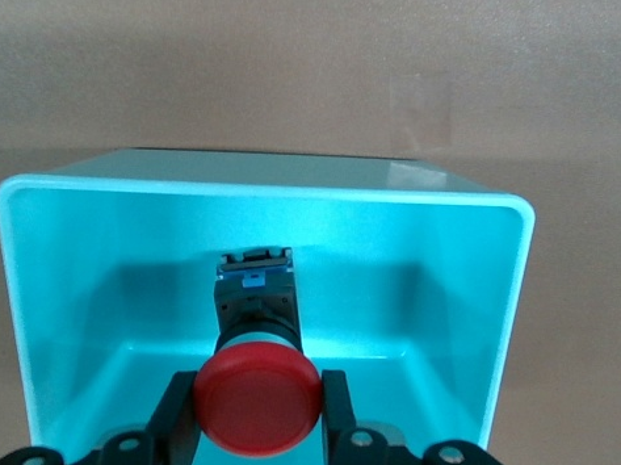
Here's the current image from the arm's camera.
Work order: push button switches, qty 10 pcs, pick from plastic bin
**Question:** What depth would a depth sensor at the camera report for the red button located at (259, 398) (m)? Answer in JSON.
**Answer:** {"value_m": 0.145}

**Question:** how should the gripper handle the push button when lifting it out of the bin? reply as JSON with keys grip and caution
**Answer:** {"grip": "close the fingers on opposite sides of the button and lift straight up", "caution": "don't press the cap down or hit the bin walls"}

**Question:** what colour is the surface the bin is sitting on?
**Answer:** brownish tan

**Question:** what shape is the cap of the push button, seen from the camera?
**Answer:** It's round, with a slightly domed face.

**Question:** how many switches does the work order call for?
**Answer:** 10 pcs

